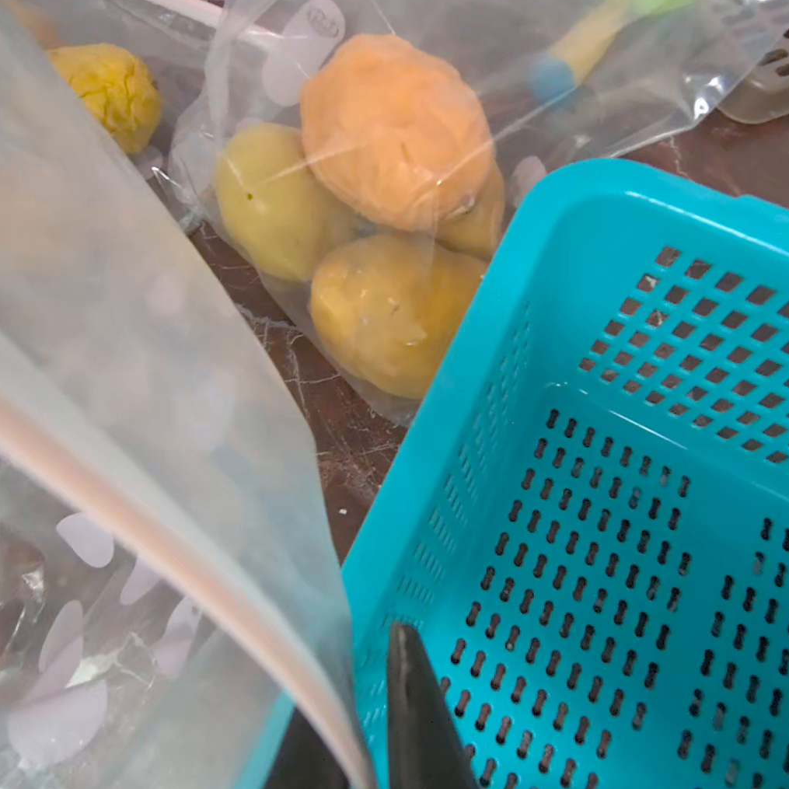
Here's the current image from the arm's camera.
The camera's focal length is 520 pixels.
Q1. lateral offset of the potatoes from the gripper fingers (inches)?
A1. 1.5 in left

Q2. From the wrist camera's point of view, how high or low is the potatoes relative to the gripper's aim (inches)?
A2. 1.6 in up

